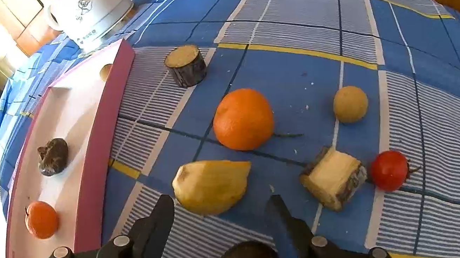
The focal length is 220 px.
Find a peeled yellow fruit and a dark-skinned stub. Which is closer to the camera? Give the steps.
Peeled yellow fruit: at (212, 186), depth ≈ 10.4 cm
Dark-skinned stub: at (186, 65), depth ≈ 17.9 cm
Comparison: 10.4 < 17.9
Closer to the camera: peeled yellow fruit
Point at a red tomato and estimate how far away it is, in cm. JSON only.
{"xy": [390, 170], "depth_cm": 9.6}
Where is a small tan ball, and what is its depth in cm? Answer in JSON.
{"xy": [350, 104], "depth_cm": 12.6}
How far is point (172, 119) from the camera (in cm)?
18.6
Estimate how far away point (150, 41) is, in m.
0.260
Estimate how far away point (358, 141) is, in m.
0.129
